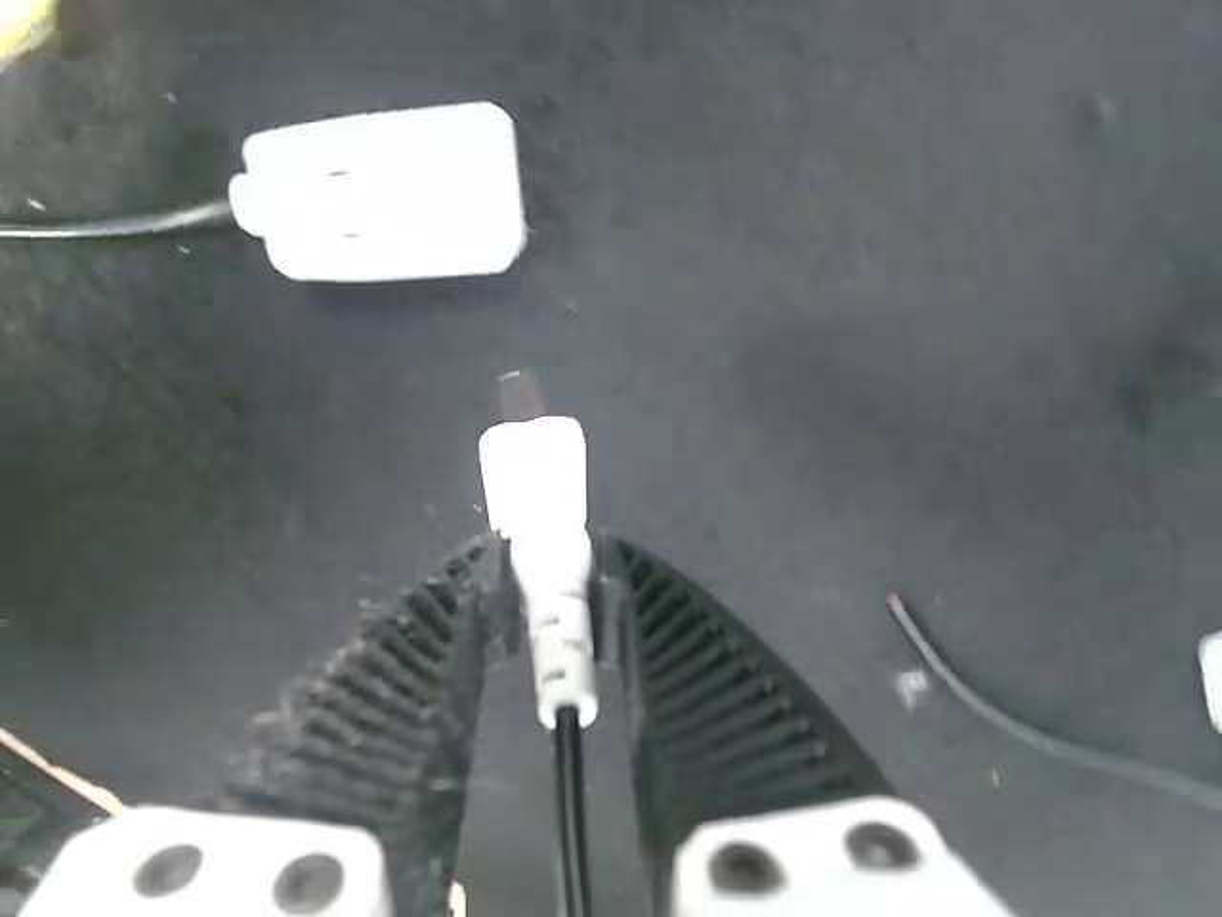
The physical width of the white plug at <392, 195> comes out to 3 centimeters.
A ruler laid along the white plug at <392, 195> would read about 6 centimeters.
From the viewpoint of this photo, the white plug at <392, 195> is 17 centimeters away.
